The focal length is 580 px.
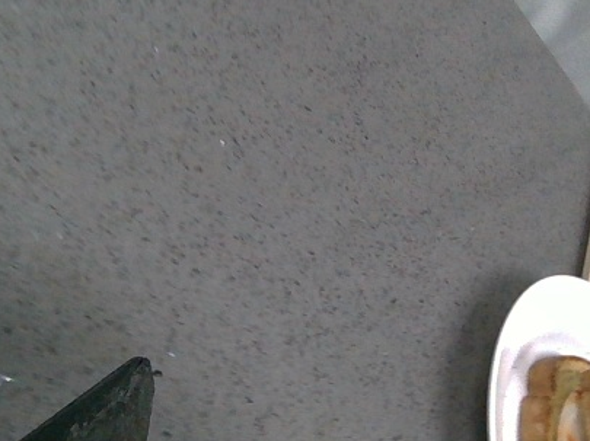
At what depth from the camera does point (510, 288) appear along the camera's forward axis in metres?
0.385

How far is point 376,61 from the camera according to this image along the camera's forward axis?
1.272ft

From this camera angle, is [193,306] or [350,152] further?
[350,152]

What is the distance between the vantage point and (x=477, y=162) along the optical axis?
1.371ft

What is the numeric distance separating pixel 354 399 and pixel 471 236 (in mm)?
157

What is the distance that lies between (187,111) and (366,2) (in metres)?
0.186

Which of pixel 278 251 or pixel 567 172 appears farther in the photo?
pixel 567 172

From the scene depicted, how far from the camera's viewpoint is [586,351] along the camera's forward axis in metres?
0.385

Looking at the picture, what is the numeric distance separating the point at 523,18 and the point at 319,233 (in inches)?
15.40

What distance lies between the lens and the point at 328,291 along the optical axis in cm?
29.1

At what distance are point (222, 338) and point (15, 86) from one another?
5.05 inches

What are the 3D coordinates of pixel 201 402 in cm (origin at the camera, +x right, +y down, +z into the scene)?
(-3.7, 7.3, 23.1)

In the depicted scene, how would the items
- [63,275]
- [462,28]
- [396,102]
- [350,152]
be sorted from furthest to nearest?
[462,28]
[396,102]
[350,152]
[63,275]

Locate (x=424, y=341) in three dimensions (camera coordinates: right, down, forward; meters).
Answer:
(0.073, 0.068, 0.318)

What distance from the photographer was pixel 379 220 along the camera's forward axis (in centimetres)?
33.2

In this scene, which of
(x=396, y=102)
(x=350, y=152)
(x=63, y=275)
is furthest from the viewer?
(x=396, y=102)

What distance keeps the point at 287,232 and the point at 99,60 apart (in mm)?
113

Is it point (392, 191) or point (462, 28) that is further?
point (462, 28)

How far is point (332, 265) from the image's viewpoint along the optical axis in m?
0.299

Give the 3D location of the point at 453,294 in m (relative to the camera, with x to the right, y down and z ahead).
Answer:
(0.097, 0.045, 0.347)

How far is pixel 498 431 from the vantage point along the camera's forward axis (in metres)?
0.286

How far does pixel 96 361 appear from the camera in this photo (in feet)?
0.705

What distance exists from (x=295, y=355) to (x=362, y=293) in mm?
58
